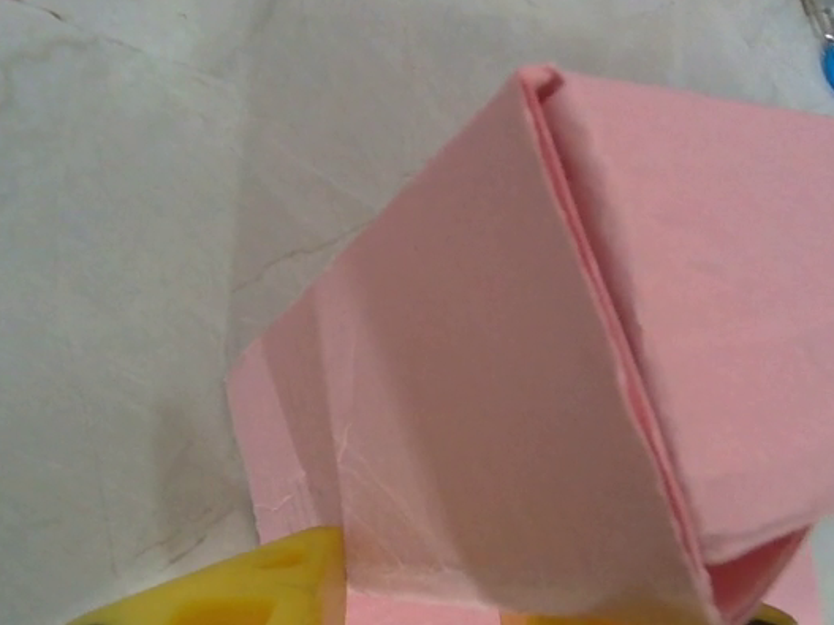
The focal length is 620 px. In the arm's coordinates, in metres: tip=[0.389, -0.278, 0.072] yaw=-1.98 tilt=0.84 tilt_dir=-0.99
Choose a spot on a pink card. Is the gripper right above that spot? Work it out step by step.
Pink card: pixel (621, 348)
Spot straight below the gripper: (299, 532)
Error right in the image ≈ -0.007 m (measured in the arm's xy plane; from this camera angle, the point appears right of the landing spot)
Error up in the image ≈ 0.024 m
Image right, in the arm's axes = (cos(yaw), sin(yaw)) = (cos(-1.98), sin(-1.98)) = (-0.398, -0.917)
Image up, in the arm's axes = (-sin(yaw), cos(yaw)) = (0.917, -0.398)
Move = error right × image right + error up × image up = -0.007 × (-0.398, -0.917) + 0.024 × (0.917, -0.398) = (0.025, -0.003) m
New position = tip + move = (0.389, -0.278) + (0.025, -0.003) = (0.414, -0.281) m
Distance to move = √(0.025² + (-0.003)²) = 0.025 m
Lined up (within 0.02 m)? 0.025 ≥ 0.02, so no
